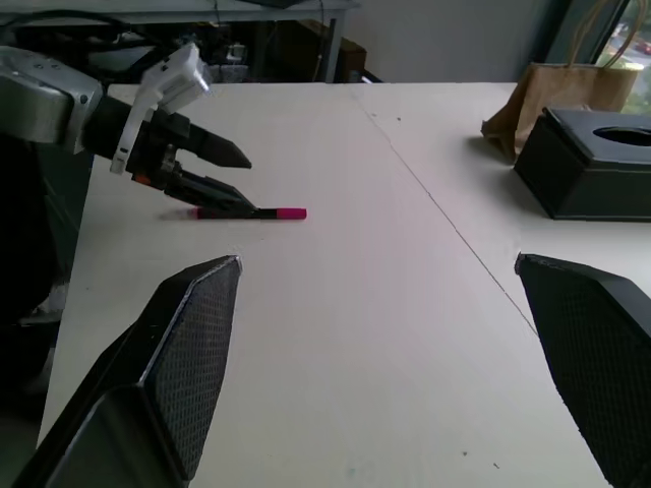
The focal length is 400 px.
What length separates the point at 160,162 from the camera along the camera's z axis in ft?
1.049

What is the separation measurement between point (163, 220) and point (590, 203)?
1.570 feet

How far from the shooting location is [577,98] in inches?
23.96

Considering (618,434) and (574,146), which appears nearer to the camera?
(618,434)

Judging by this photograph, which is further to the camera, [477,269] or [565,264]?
[477,269]

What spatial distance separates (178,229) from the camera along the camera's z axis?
40.1cm

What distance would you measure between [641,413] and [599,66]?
0.720 m

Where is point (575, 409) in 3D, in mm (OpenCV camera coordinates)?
(51, 33, 79)

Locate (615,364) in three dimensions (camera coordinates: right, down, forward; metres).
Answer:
(0.051, 0.021, 0.068)

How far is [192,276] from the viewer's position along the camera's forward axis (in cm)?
8.0

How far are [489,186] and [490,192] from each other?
0.014m

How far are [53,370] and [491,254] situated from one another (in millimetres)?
403

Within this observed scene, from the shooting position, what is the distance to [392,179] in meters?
0.514

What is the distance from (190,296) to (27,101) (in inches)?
11.12

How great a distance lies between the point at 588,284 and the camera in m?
0.076

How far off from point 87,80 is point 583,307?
0.342 m

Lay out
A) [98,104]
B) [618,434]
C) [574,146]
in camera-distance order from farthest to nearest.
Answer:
1. [574,146]
2. [98,104]
3. [618,434]

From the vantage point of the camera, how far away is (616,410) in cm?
6.8

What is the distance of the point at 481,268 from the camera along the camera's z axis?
1.324 ft

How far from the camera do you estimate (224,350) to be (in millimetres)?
89

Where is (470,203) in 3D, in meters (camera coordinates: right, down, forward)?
(0.183, -0.048, 0.488)

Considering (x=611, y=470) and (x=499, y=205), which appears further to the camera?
(x=499, y=205)

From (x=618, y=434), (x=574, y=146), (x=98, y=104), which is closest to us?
(x=618, y=434)
